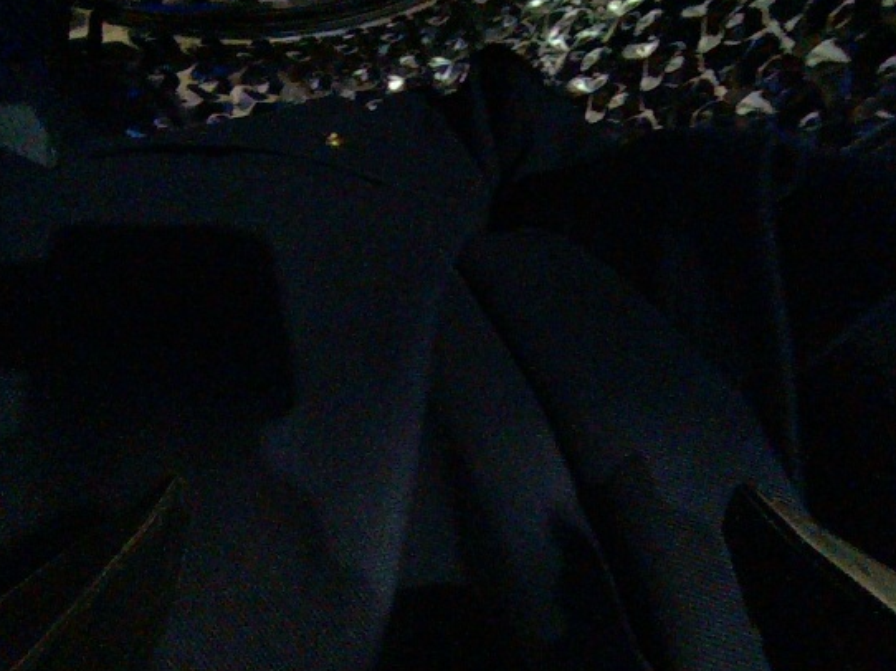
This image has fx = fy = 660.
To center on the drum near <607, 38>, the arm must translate right.
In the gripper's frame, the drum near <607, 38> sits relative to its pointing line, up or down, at 1.9 in up.
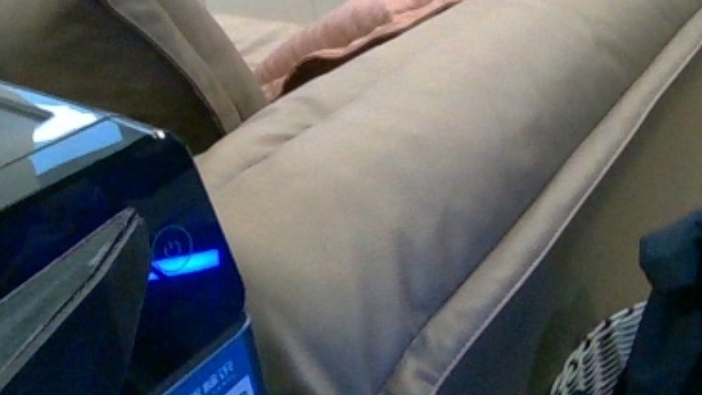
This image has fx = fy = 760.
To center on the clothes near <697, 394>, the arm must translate right.
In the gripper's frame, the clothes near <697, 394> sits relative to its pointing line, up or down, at 12.3 in down.
